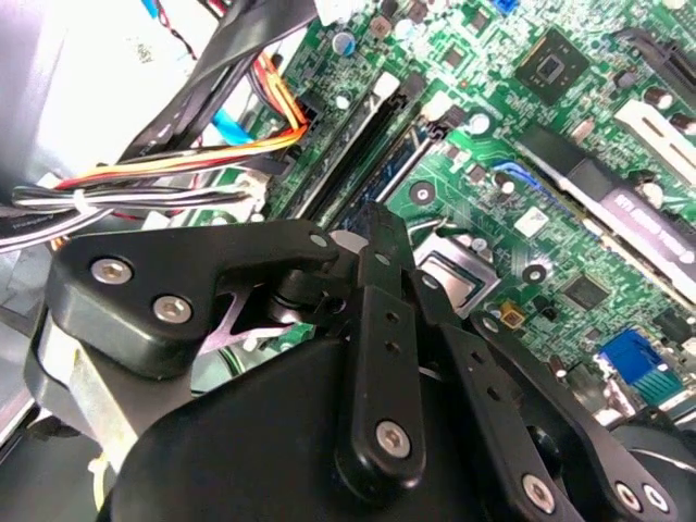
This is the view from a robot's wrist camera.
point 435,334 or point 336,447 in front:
point 336,447
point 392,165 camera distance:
18.0 cm
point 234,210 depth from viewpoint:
18.1 cm
